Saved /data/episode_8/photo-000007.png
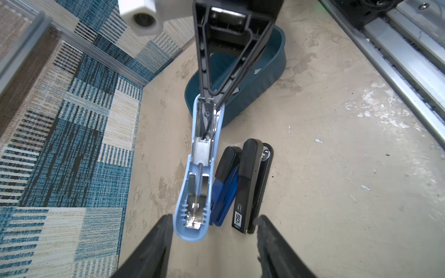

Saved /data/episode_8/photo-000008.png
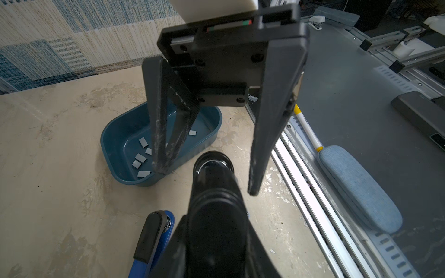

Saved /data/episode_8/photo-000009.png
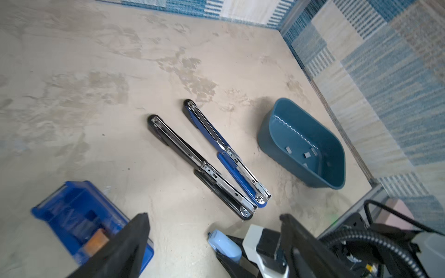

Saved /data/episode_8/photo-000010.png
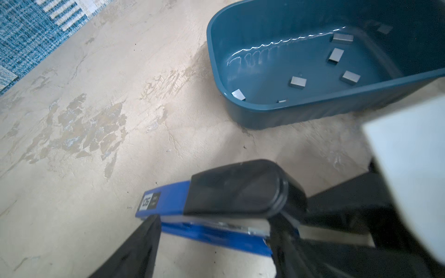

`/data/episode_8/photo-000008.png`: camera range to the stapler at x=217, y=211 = 6.4 centimetres
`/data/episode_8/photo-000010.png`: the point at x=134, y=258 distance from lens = 6.7 centimetres
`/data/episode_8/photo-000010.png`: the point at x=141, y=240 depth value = 7.3 centimetres
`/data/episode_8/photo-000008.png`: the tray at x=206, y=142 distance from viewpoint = 33.9 centimetres
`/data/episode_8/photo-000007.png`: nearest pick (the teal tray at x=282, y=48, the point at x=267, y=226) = The point at x=267, y=226
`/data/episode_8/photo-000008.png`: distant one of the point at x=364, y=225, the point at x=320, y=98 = The point at x=320, y=98
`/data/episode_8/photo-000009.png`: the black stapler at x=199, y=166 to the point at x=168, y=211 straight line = 9.6 centimetres
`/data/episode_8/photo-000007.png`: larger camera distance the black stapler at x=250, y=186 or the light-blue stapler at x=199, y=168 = The black stapler
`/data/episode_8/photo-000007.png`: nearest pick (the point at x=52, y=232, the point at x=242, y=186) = The point at x=242, y=186
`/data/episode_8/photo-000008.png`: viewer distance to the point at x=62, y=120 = 43.6 centimetres
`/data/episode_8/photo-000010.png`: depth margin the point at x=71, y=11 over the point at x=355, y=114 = 19.5 centimetres
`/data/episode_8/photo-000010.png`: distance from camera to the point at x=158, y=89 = 25.7 centimetres
